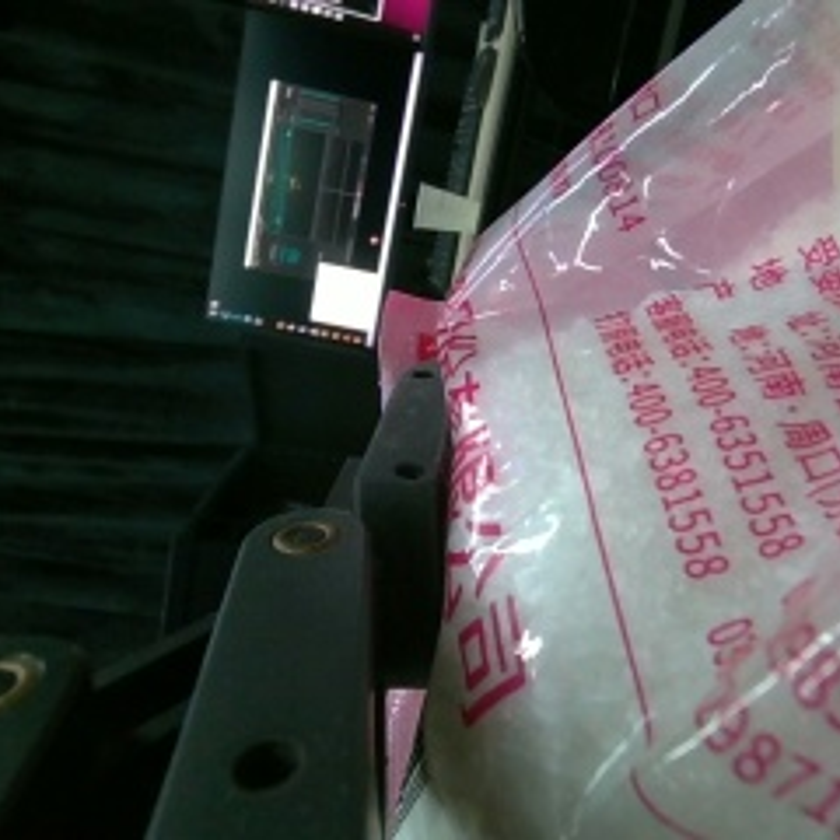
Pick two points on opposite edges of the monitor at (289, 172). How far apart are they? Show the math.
Physical span ≈ 40.9 cm
Edge pixels: (228, 163), (401, 190)
Span in the image = √((401 - 228)² + (190 - 163)²) = 175 px
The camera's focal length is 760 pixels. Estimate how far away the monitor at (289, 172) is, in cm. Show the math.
Depth = focal length · physical span / span in the image = 760 · 40.9 / 175 = 177.6 cm
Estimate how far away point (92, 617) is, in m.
2.272
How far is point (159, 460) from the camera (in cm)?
222.3
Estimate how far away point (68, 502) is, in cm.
222.2
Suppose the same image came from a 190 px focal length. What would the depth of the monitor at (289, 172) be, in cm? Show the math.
Depth = focal length · physical span / span in the image = 190 · 40.9 / 175 = 44.4 cm
